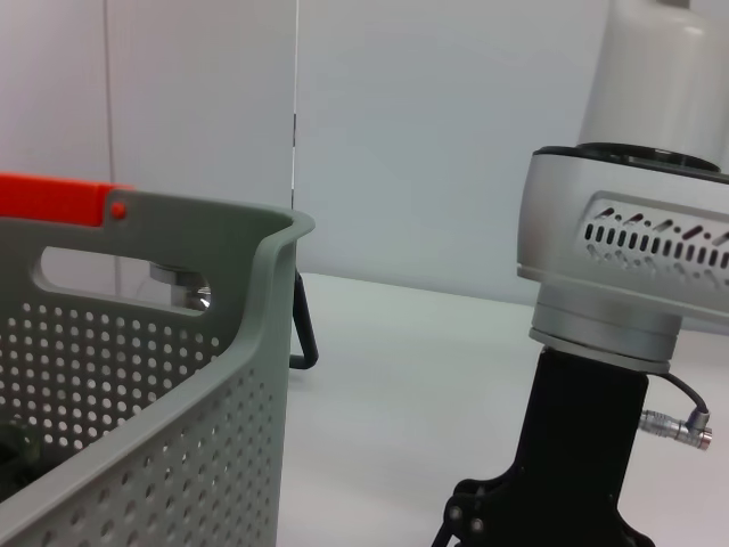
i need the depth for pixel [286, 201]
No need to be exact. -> ~94 centimetres
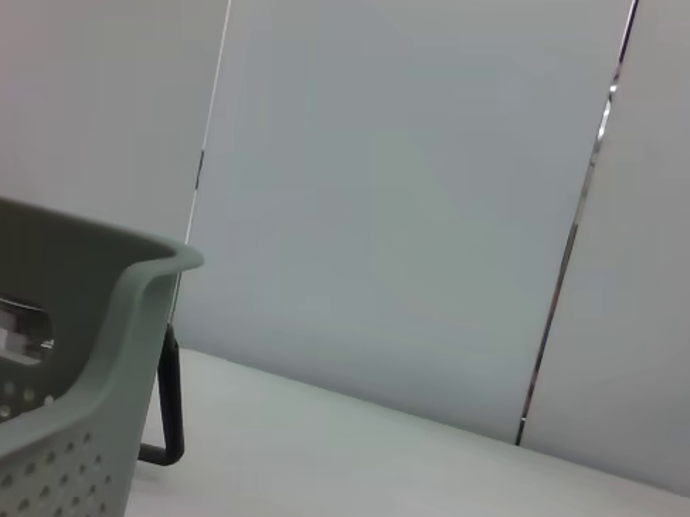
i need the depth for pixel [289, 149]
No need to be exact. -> ~89 centimetres
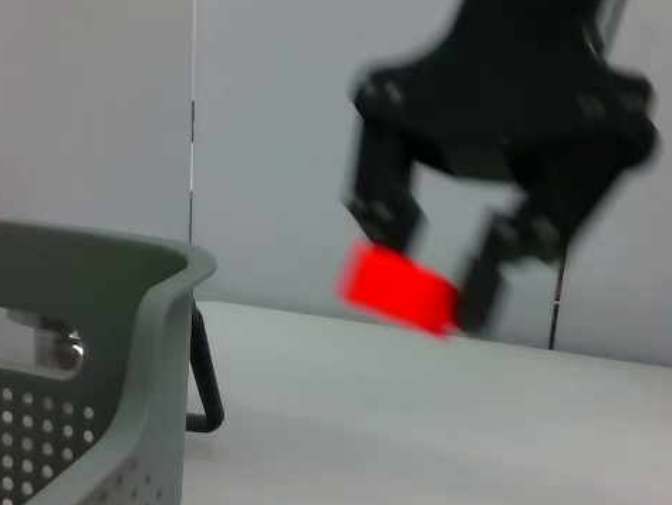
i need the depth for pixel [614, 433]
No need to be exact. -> ~66 centimetres
